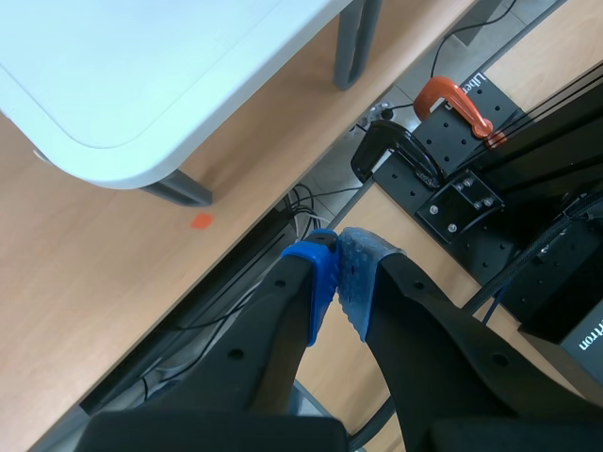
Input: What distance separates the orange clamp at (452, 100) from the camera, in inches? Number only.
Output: 17.4
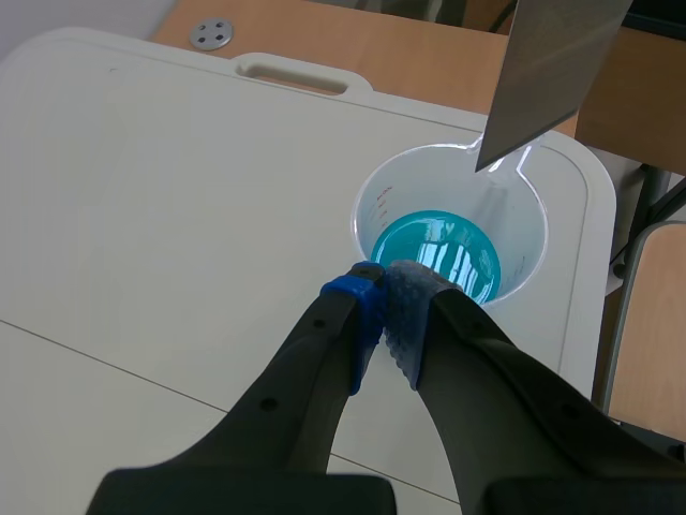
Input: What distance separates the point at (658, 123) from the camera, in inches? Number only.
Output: 32.7
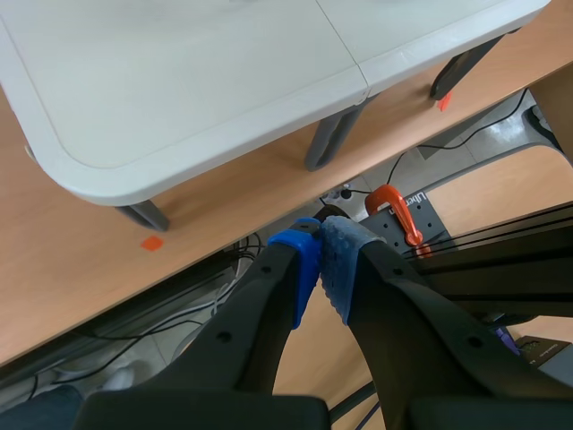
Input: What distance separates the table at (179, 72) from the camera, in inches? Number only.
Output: 11.6
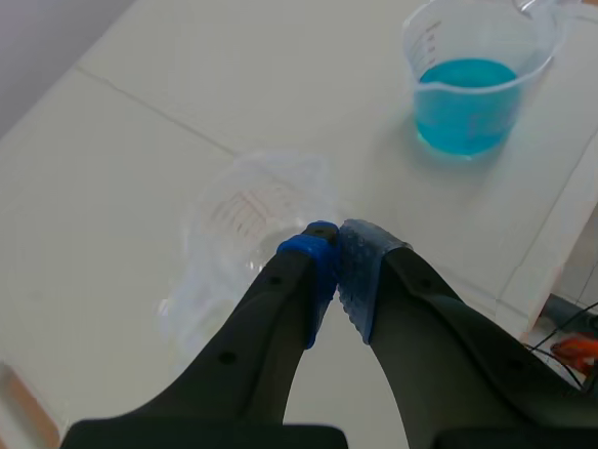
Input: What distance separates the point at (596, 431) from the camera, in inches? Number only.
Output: 1.9
